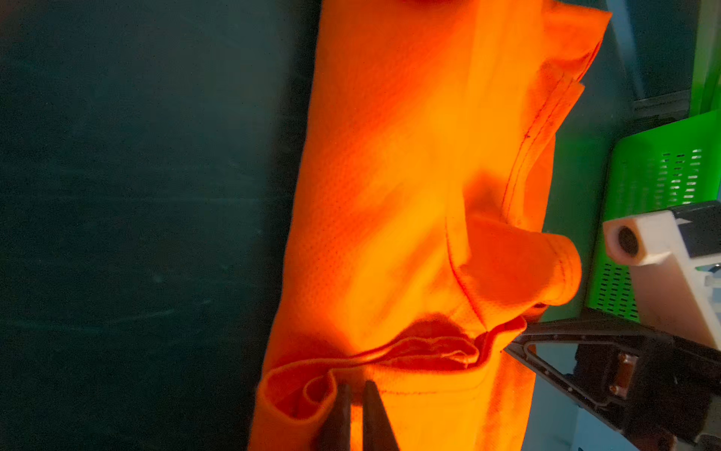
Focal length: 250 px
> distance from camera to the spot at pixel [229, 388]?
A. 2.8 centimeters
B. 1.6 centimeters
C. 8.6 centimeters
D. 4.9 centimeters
C. 8.6 centimeters
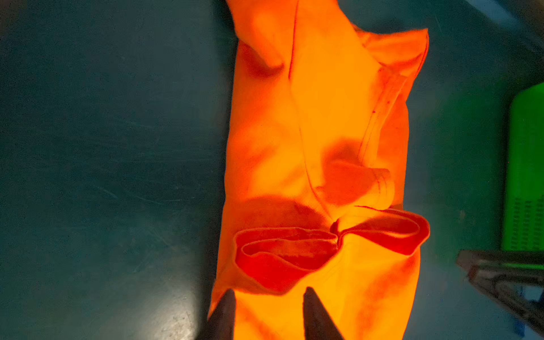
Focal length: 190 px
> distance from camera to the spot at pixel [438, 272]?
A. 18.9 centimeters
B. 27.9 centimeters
B. 27.9 centimeters
